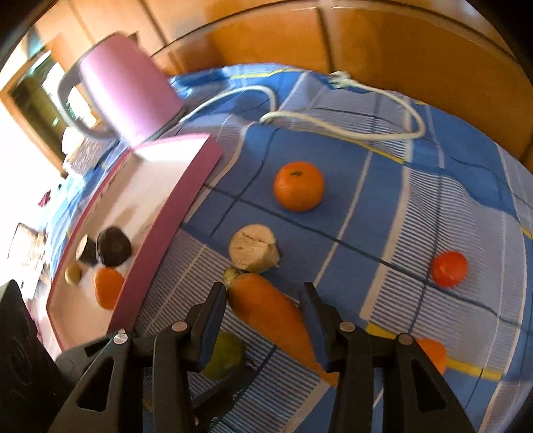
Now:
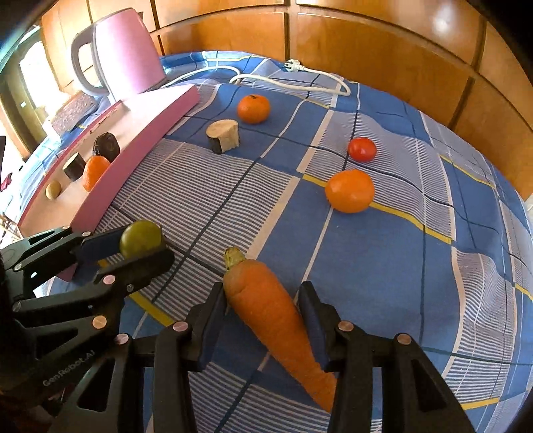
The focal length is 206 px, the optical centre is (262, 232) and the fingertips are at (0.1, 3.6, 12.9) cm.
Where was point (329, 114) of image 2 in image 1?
[405, 178]
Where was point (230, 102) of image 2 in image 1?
[263, 159]
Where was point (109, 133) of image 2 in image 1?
[112, 228]
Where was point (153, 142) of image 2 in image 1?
[167, 239]
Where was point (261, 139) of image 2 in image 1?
[312, 246]
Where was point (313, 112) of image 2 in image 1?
[385, 179]
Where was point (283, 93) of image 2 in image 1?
[338, 139]
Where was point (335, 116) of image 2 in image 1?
[412, 181]
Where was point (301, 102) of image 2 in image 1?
[366, 157]
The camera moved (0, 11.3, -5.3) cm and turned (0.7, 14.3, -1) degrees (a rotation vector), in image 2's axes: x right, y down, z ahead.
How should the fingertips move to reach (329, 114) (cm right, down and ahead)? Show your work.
Same point in image 1: (405, 178)
Lens distortion: too large to triangulate
Estimated depth ≈ 22.5 cm
Right of the camera ≈ 8.8 cm
Down from the camera ≈ -15.4 cm
From the fingertips = (right, down, depth) − fingertips = (8.8, -15.4, 22.5) − (0.1, 3.6, 12.9) = (8.7, -19.0, 9.6) cm
Is that point where the fingertips would close? no
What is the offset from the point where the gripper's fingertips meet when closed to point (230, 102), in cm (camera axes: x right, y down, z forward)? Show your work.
Same point in image 1: (263, 159)
Lens distortion: too large to triangulate
Estimated depth ≈ 24.4 cm
Right of the camera ≈ -4.5 cm
Down from the camera ≈ -18.3 cm
From the fingertips = (right, down, depth) − fingertips = (-4.5, -18.3, 24.4) − (0.1, 3.6, 12.9) = (-4.6, -21.9, 11.5) cm
Is that point where the fingertips would close? no
